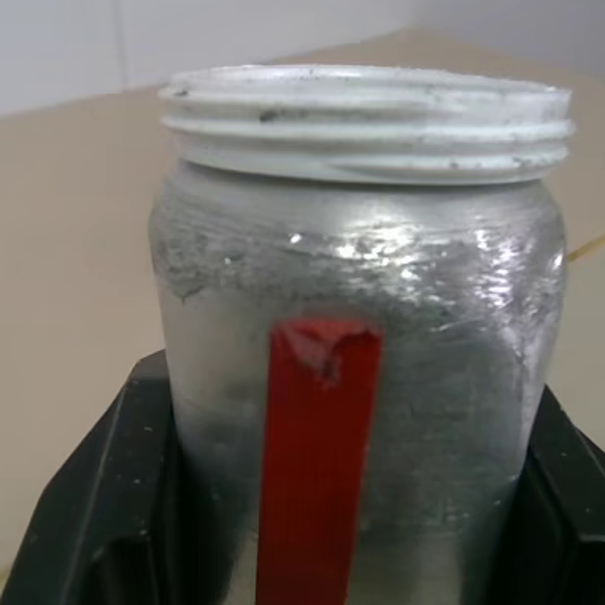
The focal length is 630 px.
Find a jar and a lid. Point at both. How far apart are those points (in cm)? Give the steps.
Jar: pixel (377, 196), depth ≈ 5.6 cm
Lid: pixel (310, 123), depth ≈ 5.6 cm
Offset in the image plane ≈ 0.9 cm
Depth offset = 5.6 − 5.6 = 0.0 cm
Total distance = √(offset in the image plane² + depth offset²) = √(0.9² + 0.0²) = 0.9 cm
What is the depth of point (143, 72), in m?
0.555
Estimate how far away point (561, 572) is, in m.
0.060
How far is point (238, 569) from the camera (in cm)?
6.8
